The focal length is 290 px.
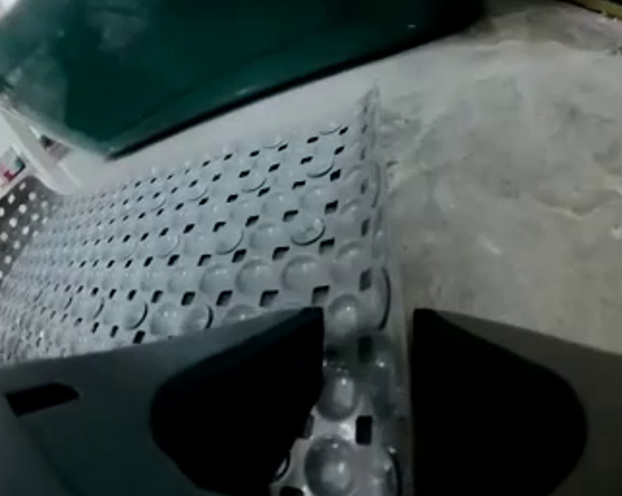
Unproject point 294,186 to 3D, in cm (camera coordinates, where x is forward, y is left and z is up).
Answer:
(16.9, 1.0, 3.5)

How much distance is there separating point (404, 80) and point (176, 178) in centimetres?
24.6

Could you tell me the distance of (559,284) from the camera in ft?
0.309

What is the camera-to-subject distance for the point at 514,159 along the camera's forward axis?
0.444 feet

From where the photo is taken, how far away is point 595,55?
0.478ft

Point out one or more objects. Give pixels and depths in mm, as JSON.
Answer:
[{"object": "mat", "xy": [190, 242], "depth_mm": 193}]

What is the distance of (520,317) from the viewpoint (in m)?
0.097

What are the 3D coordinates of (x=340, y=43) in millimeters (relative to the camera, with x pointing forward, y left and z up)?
(279, -27, 231)

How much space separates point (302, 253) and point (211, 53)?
29.1 centimetres

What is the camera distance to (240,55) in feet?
0.961

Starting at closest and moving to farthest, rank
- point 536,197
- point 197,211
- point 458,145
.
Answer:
1. point 536,197
2. point 458,145
3. point 197,211

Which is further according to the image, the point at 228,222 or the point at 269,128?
the point at 269,128

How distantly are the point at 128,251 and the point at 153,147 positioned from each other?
0.254 meters

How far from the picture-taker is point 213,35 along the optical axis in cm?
27.1

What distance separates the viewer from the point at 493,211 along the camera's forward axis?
12.6 centimetres

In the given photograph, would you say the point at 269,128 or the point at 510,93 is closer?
the point at 510,93

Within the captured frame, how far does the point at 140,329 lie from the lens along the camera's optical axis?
181 millimetres

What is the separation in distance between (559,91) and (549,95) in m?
0.011
